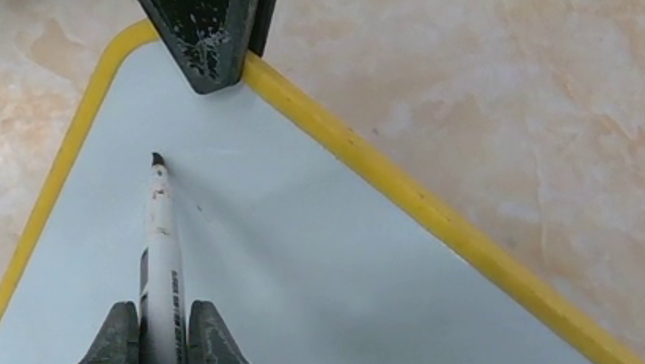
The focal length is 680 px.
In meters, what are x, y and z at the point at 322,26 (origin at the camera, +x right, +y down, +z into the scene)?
(-0.002, -0.097, 0.438)

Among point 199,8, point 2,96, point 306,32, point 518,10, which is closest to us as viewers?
point 199,8

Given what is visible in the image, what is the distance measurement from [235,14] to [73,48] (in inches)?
11.58

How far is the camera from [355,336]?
17.8 centimetres

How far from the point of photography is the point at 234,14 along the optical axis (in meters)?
0.147

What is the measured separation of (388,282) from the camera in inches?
6.64

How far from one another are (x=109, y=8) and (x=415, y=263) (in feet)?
1.052

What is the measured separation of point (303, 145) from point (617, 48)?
0.366 meters

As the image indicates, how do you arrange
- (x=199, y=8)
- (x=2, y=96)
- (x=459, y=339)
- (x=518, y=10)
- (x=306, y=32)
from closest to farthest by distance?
(x=199, y=8), (x=459, y=339), (x=2, y=96), (x=306, y=32), (x=518, y=10)

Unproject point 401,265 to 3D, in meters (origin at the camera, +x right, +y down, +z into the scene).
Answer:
(0.018, 0.020, 0.166)

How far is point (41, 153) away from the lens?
0.383 metres

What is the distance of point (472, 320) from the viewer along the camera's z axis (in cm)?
16.5

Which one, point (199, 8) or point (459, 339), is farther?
point (459, 339)

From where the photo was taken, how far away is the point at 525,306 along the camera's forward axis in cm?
16.1

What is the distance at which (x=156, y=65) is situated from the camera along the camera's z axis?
0.555 feet

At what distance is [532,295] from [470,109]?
29.2cm

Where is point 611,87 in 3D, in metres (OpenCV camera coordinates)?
(0.173, -0.057, 0.462)

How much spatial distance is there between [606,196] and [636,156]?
3.3 centimetres

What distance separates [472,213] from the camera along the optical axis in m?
0.422

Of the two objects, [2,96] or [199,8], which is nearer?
[199,8]

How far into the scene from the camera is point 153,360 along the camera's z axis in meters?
0.101

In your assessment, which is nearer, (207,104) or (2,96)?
(207,104)
